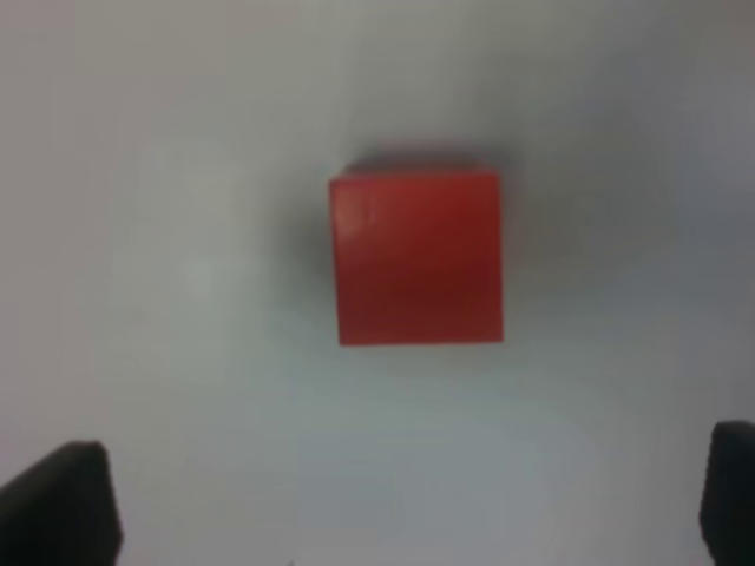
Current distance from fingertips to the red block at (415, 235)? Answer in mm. Approximately 71 millimetres.
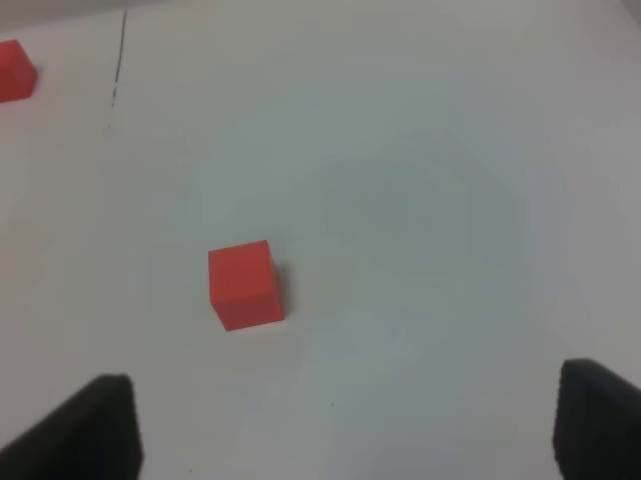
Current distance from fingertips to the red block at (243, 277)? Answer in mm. Approximately 260 millimetres.
